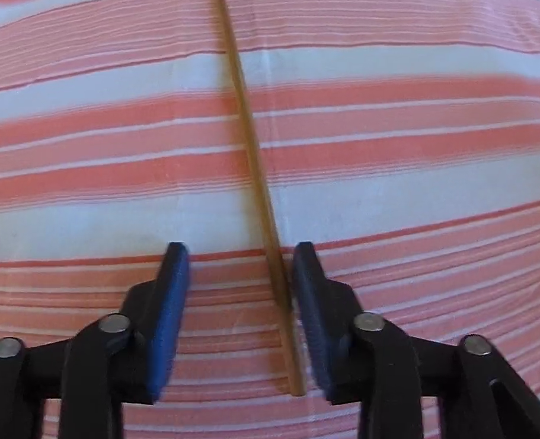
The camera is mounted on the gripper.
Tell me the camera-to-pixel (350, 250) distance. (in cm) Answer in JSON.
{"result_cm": 13.5}
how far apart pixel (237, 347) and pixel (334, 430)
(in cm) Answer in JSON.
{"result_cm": 4.4}
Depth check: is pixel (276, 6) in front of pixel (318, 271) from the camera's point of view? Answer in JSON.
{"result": false}
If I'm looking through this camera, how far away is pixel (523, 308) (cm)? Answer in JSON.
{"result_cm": 12.3}
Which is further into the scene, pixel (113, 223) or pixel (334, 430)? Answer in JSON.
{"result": "pixel (113, 223)"}
